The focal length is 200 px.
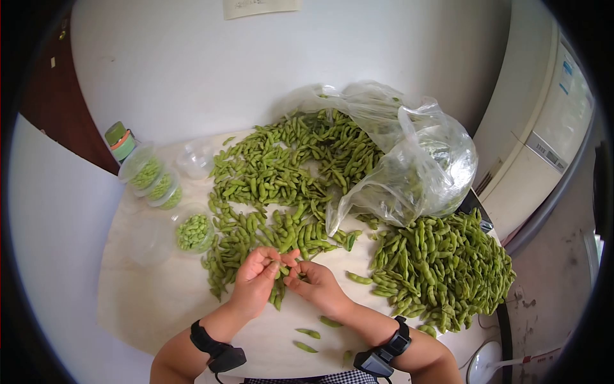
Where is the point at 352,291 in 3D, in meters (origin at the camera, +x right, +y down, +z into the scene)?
(0.079, 0.186, 0.324)

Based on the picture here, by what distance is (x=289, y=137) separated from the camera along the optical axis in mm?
571

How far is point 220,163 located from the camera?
51.6 centimetres

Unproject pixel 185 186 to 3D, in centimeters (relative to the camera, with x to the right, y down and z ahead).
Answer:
(-33.8, -1.1, 46.1)

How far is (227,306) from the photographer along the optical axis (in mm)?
238

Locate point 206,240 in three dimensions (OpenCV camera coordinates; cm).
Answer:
(-20.3, 10.0, 34.4)

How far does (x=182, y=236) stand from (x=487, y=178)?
38.38 inches

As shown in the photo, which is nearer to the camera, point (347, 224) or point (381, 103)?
point (347, 224)

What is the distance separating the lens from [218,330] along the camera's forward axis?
0.713ft

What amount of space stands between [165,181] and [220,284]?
10.35 inches

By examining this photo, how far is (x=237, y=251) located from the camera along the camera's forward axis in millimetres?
363

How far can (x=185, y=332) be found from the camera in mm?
210

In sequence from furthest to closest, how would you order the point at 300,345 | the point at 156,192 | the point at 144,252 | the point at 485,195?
1. the point at 485,195
2. the point at 156,192
3. the point at 144,252
4. the point at 300,345

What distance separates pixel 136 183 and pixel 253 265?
12.31 inches

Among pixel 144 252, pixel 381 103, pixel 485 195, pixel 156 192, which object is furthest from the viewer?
pixel 485 195

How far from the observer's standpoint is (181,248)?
0.329 metres

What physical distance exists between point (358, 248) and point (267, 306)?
0.208 m

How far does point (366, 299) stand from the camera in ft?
1.021

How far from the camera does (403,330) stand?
22.3 centimetres

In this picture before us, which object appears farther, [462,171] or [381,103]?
[381,103]

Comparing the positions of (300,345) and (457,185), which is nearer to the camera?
(300,345)

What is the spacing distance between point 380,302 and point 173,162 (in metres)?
0.621

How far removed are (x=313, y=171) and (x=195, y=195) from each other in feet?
1.048
